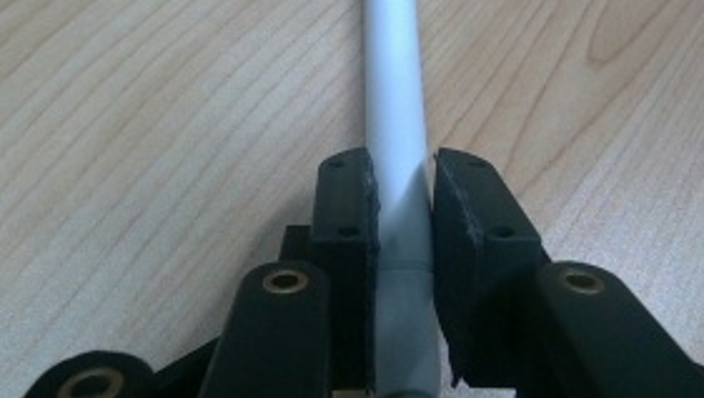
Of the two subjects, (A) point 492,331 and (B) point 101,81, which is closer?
(A) point 492,331

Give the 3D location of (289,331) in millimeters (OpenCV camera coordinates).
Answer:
(-7, 15, 62)

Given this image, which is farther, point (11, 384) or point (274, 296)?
point (11, 384)

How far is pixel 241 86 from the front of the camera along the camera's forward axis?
0.412ft

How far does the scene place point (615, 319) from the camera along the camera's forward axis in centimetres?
6.4

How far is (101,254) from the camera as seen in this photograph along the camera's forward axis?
0.107m

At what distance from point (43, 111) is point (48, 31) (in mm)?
23

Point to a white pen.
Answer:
(397, 106)

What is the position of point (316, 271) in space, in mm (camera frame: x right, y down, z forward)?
(-5, 9, 72)

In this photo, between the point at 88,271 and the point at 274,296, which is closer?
the point at 274,296

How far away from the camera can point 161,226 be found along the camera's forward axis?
11.0 centimetres

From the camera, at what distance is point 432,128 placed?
12.1 cm

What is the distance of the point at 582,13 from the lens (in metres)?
0.145

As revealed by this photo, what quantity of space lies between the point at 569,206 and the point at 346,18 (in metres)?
0.071

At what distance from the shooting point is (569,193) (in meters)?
0.122

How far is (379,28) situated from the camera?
0.383ft

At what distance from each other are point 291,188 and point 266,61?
34 mm

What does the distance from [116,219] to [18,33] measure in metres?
0.055
